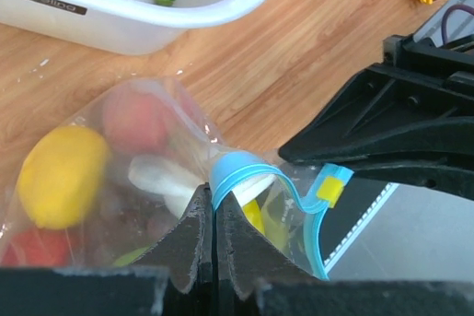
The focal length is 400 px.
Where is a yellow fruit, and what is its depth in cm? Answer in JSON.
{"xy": [63, 167], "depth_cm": 28.8}
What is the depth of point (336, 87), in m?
0.482
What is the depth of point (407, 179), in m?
0.222
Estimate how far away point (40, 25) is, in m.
0.312
